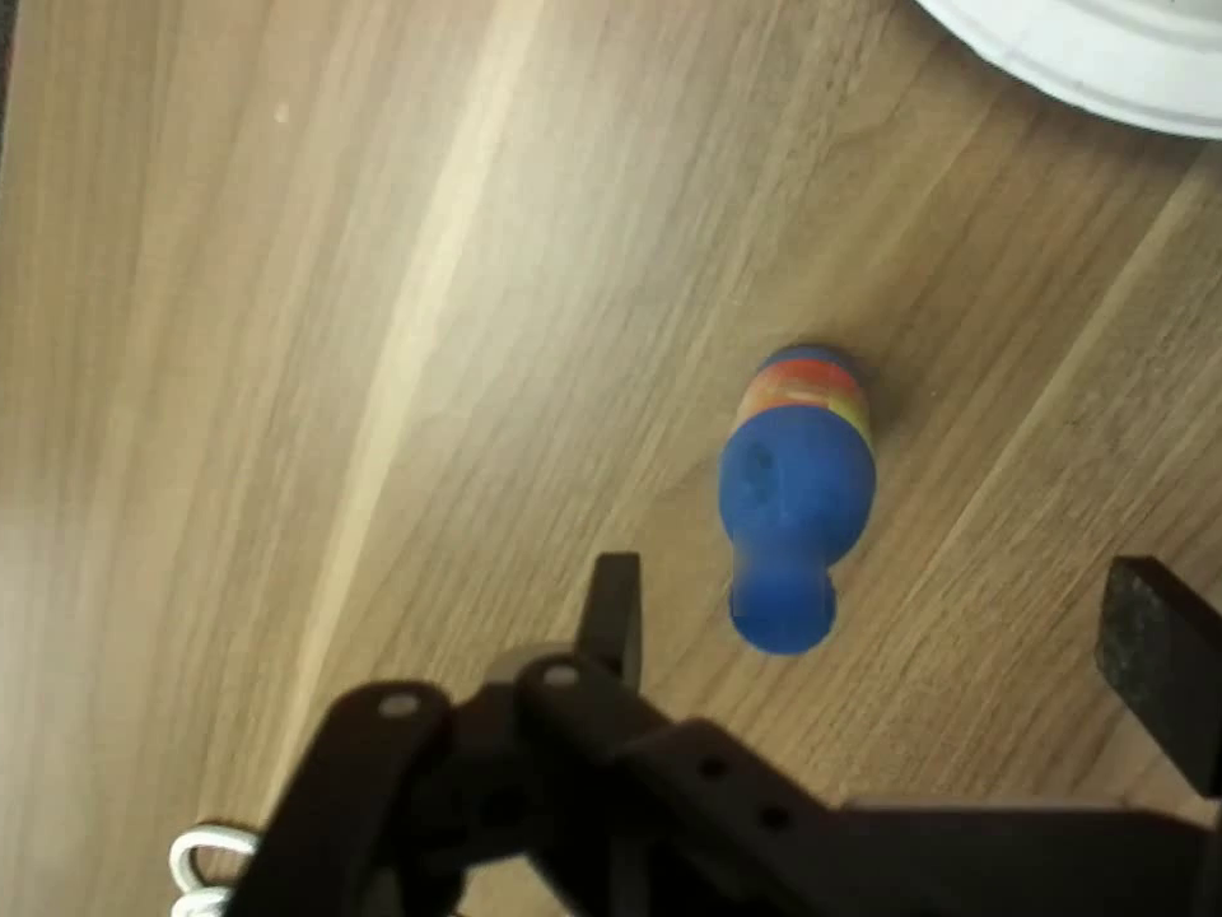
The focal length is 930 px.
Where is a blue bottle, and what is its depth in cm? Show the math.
Position in the image: (797, 471)
Edges: (718, 500), (873, 500)
Span in pixels = 873 − 718 = 155 px
Physical span ≈ 3.1 cm
Distance = focal length × physical span ÷ span in pixels = 930 × 3.1 ÷ 155 = 18.6 cm
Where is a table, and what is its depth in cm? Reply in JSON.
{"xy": [494, 382], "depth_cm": 26.3}
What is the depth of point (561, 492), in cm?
27.3
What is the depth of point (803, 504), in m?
0.172
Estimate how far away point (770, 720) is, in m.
0.292
